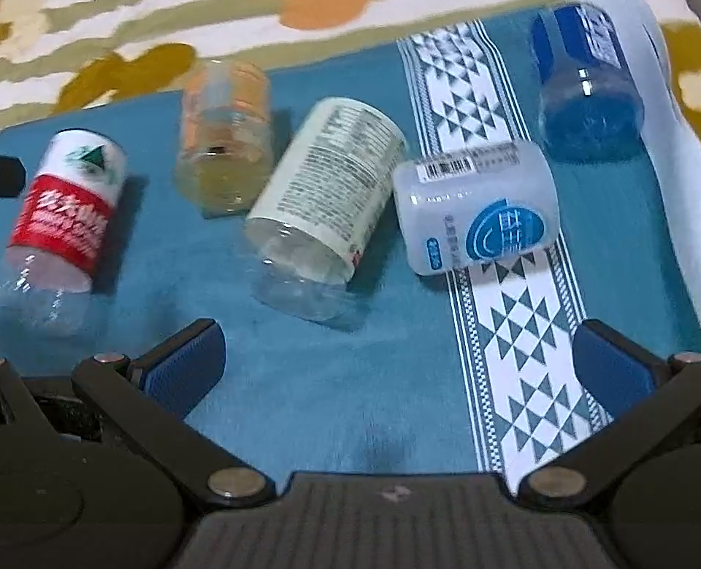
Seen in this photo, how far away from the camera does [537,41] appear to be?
294 mm

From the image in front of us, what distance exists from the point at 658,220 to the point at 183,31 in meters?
0.673

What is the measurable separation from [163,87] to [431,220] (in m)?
0.545

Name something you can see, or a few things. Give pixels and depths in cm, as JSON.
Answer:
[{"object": "green cup", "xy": [325, 192], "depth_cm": 25.3}, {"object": "red cup", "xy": [66, 214], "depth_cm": 28.3}, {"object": "teal cloth", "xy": [314, 389], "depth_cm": 27.5}, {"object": "white cup", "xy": [475, 207], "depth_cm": 24.0}]

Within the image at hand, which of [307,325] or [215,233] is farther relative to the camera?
[215,233]

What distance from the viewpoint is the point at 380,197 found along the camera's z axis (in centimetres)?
27.3

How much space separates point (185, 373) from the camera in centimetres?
11.3

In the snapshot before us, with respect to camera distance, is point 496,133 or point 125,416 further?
point 496,133

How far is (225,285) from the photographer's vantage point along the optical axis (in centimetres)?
30.7

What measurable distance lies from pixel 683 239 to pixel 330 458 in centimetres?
20.5

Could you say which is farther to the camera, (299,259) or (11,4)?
(11,4)

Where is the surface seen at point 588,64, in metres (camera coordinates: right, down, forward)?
(0.130, -0.117, 0.259)

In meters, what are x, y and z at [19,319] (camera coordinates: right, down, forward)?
(-0.224, 0.032, 0.320)

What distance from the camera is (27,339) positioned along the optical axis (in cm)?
31.4

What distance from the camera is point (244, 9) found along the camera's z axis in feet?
2.255

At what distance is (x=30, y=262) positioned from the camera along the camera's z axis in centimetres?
27.5

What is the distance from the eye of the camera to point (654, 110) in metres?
0.260

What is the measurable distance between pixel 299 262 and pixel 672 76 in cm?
41.2
